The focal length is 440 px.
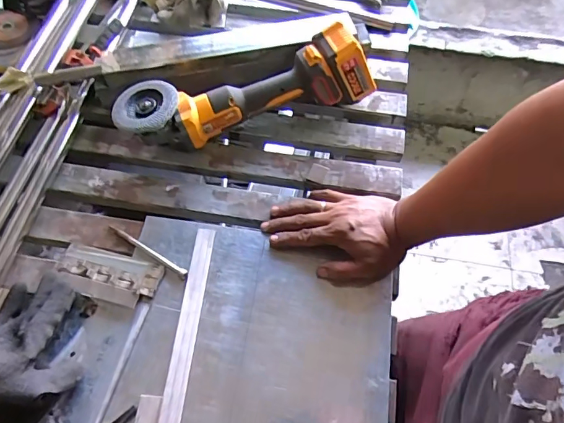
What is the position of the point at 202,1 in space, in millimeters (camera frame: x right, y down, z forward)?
(-143, -378, 790)

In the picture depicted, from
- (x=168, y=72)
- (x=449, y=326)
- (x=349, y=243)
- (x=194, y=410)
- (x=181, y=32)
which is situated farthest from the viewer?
(x=181, y=32)

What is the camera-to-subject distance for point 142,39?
0.791 m

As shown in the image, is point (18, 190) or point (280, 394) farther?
point (18, 190)

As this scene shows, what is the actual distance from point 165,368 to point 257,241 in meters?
0.194

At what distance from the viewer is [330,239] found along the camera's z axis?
565 millimetres

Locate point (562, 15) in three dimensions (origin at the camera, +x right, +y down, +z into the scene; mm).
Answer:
(1058, -738, 1646)

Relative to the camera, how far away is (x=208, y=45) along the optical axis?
682 mm

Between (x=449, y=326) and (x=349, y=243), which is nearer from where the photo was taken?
(x=349, y=243)

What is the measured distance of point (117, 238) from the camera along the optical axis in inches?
23.71

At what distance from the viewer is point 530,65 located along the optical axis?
56.82 inches

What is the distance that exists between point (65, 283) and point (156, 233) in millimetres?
129

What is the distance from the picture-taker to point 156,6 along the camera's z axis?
0.809 m

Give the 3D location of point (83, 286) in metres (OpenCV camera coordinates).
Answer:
(-0.245, 0.092, 0.545)

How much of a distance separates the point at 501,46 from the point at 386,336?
4.287ft

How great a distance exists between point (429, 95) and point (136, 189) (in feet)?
4.386

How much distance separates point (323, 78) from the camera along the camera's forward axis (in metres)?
0.639

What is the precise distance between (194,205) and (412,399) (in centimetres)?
40.4

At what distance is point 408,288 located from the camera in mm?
1462

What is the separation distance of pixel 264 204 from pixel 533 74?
4.212 feet

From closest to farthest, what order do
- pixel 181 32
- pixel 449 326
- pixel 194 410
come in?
pixel 194 410 < pixel 449 326 < pixel 181 32

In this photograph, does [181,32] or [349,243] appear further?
[181,32]

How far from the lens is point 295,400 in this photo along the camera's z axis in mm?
505
